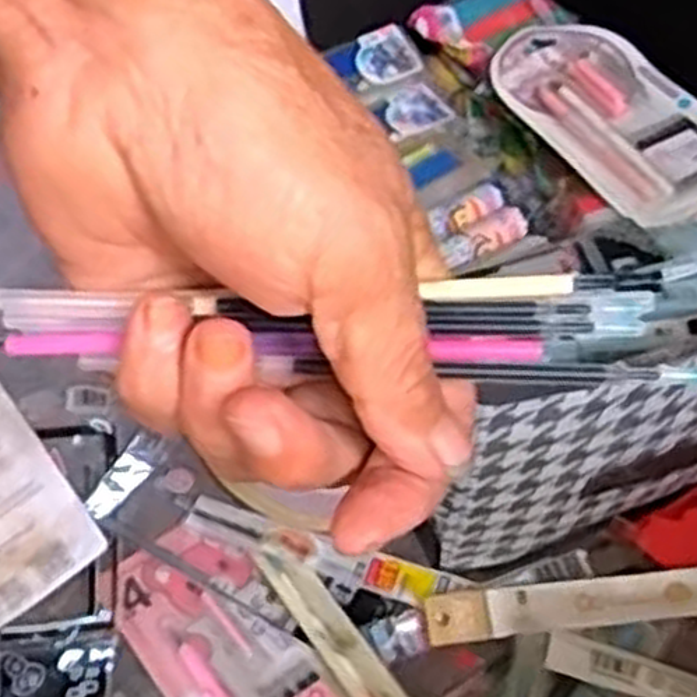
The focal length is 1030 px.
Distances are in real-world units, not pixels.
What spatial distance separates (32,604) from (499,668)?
250mm

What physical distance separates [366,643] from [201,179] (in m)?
0.409

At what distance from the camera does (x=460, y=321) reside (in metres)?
0.211

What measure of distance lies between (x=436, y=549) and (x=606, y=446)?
140mm

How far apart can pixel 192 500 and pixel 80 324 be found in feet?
1.262

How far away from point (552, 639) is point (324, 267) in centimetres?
41.1

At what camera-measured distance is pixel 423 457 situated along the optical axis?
0.672 feet

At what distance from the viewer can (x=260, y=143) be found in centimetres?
17.7

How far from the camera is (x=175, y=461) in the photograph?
59.6 centimetres

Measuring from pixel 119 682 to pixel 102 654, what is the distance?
1.7 cm

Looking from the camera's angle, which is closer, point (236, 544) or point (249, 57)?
point (249, 57)

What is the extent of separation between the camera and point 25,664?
522mm

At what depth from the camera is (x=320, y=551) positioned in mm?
568

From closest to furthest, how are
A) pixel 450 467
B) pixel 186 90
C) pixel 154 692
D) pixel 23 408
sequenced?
pixel 186 90
pixel 450 467
pixel 154 692
pixel 23 408

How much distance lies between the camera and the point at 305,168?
0.587ft

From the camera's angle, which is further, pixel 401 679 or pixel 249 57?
pixel 401 679

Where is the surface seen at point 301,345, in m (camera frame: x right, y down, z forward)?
(-0.010, -0.001, 0.215)

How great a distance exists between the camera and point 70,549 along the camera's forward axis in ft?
1.796

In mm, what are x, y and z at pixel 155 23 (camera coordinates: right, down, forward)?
(-33, -55, 175)

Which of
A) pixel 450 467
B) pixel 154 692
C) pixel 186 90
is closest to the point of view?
pixel 186 90

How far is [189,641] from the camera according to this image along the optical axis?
0.535 m

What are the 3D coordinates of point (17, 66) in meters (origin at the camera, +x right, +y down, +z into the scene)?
(-0.060, -0.051, 0.187)

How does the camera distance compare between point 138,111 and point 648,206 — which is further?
point 648,206
